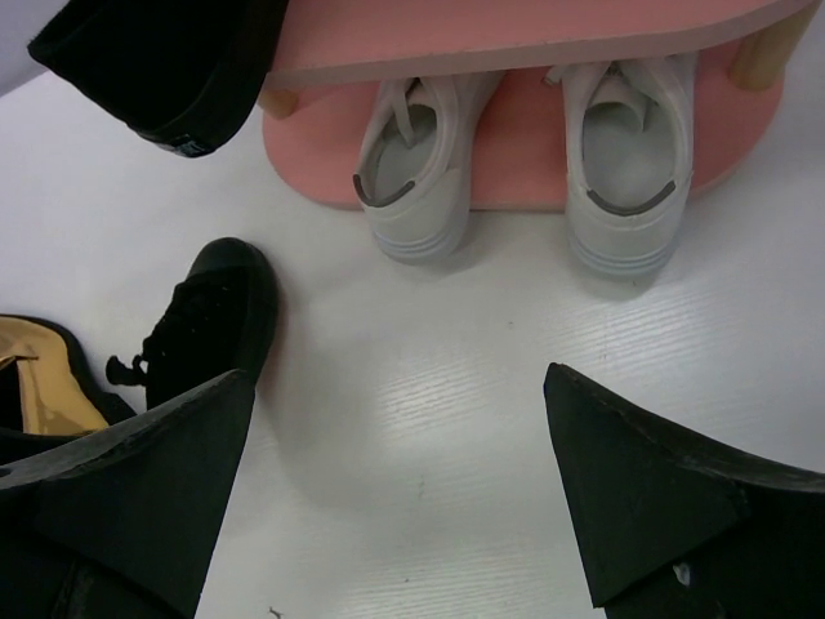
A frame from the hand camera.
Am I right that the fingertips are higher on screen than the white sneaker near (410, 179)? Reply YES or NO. NO.
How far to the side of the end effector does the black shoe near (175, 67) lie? Left by 9.4 centimetres.
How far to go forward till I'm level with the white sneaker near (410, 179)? 17.3 centimetres.
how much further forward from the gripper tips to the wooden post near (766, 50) 22.6 centimetres.
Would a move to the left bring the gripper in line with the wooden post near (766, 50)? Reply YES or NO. NO.
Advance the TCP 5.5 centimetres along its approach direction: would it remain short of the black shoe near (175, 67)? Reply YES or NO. YES.
